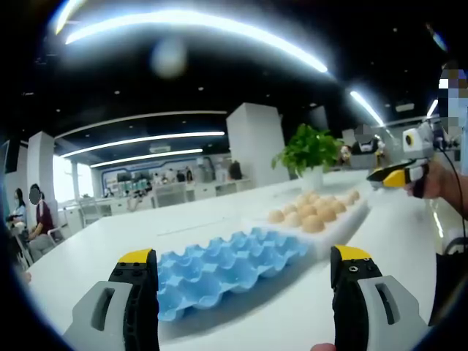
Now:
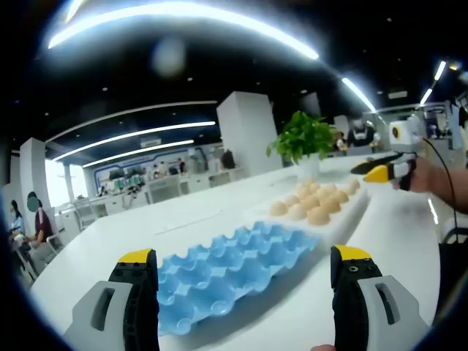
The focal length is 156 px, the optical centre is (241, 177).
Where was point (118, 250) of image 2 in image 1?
[120, 249]
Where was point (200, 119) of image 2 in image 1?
[210, 129]
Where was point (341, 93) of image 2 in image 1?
[349, 106]
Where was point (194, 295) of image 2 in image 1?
[185, 286]
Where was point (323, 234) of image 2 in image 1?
[316, 241]
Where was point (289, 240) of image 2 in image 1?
[282, 246]
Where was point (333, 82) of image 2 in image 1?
[341, 96]
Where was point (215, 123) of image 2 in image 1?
[224, 133]
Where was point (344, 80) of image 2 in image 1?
[352, 93]
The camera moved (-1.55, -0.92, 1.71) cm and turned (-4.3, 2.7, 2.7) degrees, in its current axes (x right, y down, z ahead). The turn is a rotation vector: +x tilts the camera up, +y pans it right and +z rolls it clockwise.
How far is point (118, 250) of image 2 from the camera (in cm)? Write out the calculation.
In image 1: (120, 249)
Lens distortion: too large to triangulate
Estimated depth ~ 28.8 cm
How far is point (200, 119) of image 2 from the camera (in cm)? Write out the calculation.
In image 1: (210, 129)
Lens distortion: small
With the camera's turn undone = (210, 129) rotated by (4.3, -2.7, -2.7) degrees = (199, 117)
Disparity in y = 117 - 119 = -2 px, too small to triangulate
Estimated depth ~ 470.0 cm
